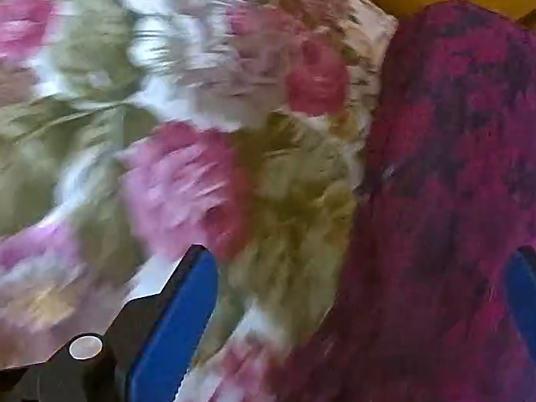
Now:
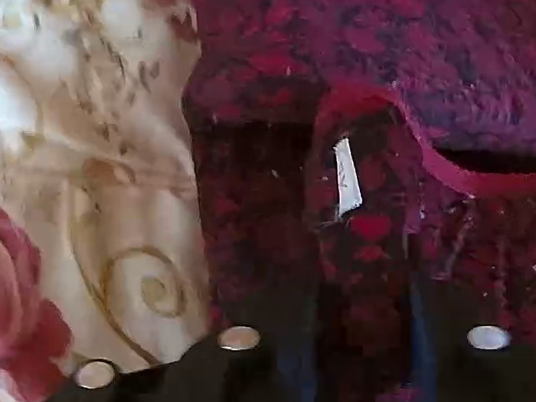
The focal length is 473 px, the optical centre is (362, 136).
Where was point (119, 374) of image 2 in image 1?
on the gripper
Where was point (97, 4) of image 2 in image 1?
out of view
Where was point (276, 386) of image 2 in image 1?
on the gripper
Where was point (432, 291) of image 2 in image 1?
on the gripper
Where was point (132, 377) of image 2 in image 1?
on the gripper
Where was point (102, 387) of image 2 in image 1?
on the gripper
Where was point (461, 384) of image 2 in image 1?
on the gripper
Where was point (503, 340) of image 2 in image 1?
on the gripper
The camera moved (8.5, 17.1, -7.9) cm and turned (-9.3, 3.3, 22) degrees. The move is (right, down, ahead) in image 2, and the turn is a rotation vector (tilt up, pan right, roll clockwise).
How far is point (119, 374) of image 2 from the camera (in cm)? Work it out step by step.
Match in image 1: it moves with the camera, so can't triangulate
Depth by eye: about 6.7 cm
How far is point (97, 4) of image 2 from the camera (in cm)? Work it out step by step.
Match in image 1: out of view, so can't triangulate
Depth by eye: about 20.4 cm
